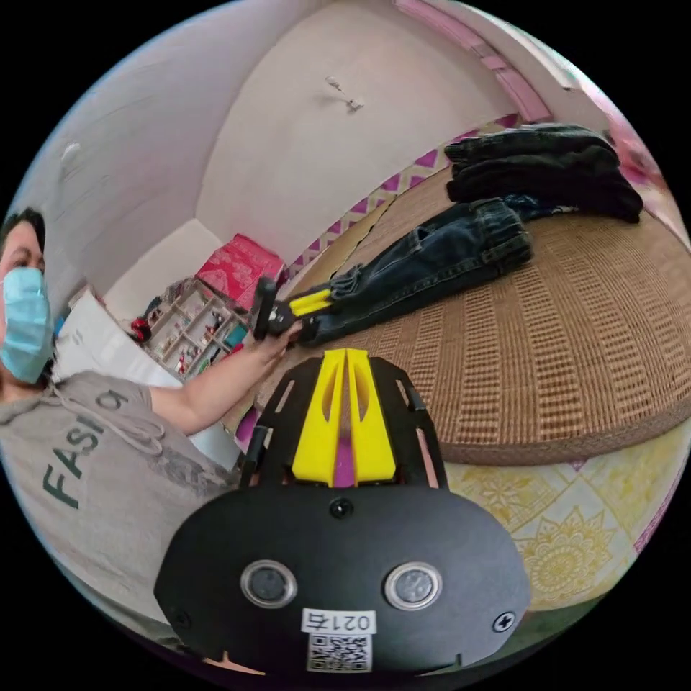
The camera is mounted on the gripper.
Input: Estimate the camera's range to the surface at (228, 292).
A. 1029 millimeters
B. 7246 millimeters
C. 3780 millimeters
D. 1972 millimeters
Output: C.
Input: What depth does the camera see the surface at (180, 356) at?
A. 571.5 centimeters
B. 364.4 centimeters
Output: B.
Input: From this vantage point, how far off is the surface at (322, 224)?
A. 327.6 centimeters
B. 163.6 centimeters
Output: A.
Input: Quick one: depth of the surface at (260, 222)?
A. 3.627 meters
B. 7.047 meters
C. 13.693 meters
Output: A.
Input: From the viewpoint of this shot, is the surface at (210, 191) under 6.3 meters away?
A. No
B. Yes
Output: B.
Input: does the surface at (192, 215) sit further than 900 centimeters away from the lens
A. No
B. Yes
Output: A.
